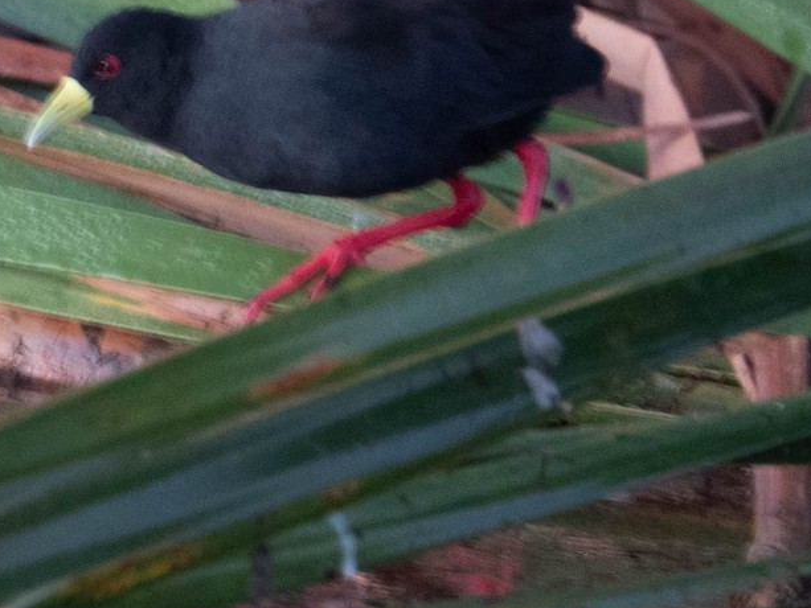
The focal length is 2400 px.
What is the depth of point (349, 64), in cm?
74.5
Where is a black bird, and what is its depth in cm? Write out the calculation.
Position in the image: (351, 83)
Edges: (32, 126), (598, 54)
Size in the image = √((598 - 32)² + (126 - 54)²) = 571 px
Real size ≈ 18.0 cm
Depth = focal length · real size / size in the image = 2400 · 18.0 / 571 = 75.7 cm
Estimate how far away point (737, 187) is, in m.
0.49
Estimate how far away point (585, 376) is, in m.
0.49
